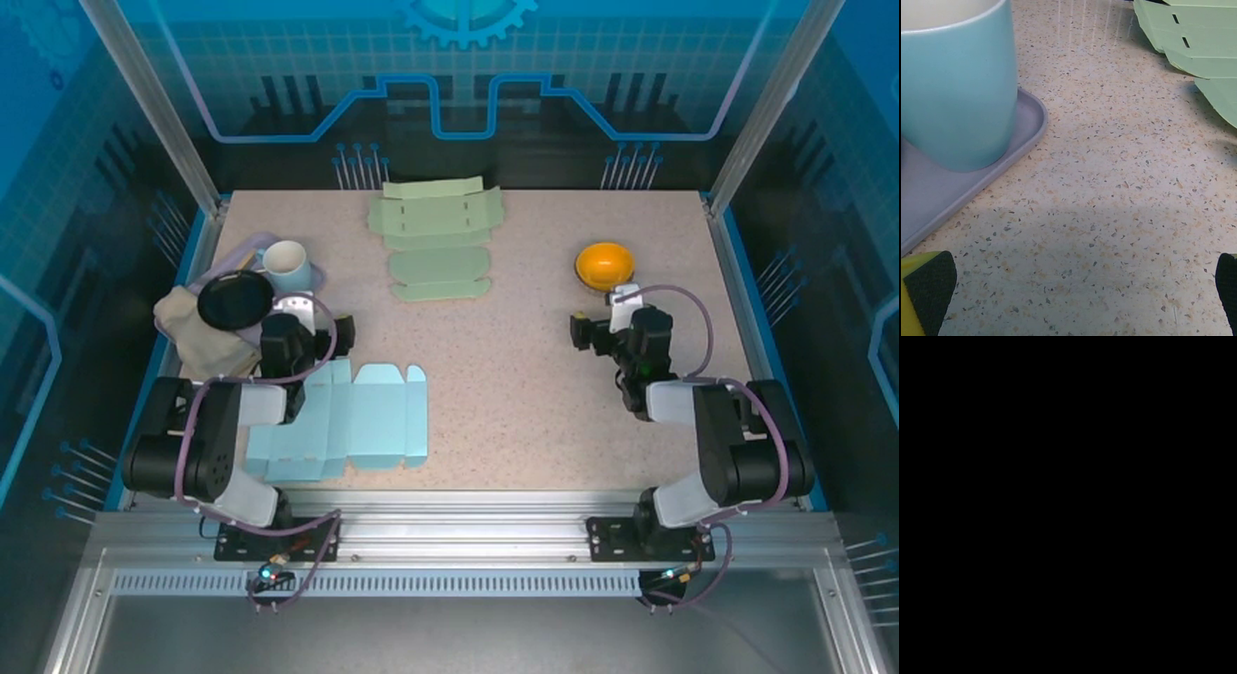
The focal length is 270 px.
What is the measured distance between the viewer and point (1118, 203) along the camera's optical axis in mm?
185

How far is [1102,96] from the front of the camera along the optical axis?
0.253 meters

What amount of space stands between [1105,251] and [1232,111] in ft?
0.586

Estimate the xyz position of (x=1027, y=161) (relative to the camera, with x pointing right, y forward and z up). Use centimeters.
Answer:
(-3.0, 20.3, 0.4)

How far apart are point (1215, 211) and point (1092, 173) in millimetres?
90

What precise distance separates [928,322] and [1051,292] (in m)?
0.079

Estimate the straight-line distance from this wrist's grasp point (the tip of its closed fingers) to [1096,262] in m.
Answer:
0.072

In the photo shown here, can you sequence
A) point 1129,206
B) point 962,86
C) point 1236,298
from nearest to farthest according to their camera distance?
point 1236,298 → point 962,86 → point 1129,206

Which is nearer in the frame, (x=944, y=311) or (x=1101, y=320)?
(x=944, y=311)

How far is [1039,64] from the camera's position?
0.915ft

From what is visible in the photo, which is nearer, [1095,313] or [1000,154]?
[1095,313]

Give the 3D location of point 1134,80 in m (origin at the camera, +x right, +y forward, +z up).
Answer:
(0.066, 0.271, 0.089)

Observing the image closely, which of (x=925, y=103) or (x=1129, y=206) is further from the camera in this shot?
(x=1129, y=206)

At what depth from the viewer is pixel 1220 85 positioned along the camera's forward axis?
0.270m

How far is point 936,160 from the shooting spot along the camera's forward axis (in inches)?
7.09

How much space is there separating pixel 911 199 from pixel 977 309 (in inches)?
3.14

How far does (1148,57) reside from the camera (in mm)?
298

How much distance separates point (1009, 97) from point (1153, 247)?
12.7cm

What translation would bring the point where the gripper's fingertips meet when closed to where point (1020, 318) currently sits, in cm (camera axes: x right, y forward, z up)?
(-3.1, 4.9, -4.4)

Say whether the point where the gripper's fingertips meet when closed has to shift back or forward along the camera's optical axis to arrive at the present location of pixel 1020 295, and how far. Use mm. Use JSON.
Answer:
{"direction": "forward", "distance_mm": 55}

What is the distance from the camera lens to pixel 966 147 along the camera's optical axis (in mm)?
168

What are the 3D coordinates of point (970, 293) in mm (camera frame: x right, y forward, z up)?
(-53, 148, -67)

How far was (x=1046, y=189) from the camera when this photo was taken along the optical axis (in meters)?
0.190

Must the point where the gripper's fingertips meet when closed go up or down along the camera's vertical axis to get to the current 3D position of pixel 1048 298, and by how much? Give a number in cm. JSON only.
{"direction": "down", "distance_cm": 3.7}

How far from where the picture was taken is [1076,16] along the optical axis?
0.347 m

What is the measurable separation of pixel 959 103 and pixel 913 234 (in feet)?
0.262

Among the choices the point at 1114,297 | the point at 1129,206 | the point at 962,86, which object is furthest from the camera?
the point at 1129,206
